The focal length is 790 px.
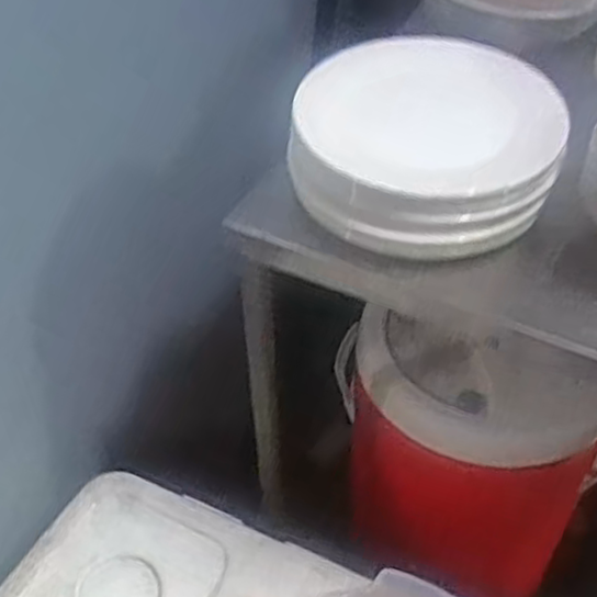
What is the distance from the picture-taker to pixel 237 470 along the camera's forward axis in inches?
43.36

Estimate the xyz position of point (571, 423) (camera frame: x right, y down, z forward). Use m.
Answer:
(0.278, 0.127, 0.797)

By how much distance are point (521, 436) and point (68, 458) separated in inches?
20.88

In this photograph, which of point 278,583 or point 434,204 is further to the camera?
point 278,583

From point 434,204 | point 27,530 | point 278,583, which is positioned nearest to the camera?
point 434,204

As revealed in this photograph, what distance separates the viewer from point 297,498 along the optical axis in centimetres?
124.2

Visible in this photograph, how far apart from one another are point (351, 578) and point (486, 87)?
19.57 inches

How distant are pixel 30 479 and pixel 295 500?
1.485 ft

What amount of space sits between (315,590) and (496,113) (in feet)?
1.61

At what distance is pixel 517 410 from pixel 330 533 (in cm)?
54.0

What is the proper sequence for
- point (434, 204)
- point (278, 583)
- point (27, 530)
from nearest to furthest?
point (434, 204) → point (278, 583) → point (27, 530)

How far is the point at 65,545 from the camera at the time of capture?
835 millimetres

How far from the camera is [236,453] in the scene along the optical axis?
1097mm

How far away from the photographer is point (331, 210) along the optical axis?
1.893 ft

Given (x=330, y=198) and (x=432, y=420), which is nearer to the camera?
(x=330, y=198)

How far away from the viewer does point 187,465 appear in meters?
1.06

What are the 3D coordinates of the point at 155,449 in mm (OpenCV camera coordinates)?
(-187, 198, 1037)

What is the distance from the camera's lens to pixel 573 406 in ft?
2.62

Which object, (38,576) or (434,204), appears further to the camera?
(38,576)

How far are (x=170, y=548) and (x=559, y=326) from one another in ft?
1.66

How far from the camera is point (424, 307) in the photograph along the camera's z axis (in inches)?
23.39

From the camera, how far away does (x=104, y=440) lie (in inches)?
38.81

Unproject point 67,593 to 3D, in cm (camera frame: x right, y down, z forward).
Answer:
(-23.5, 30.1, 80.3)
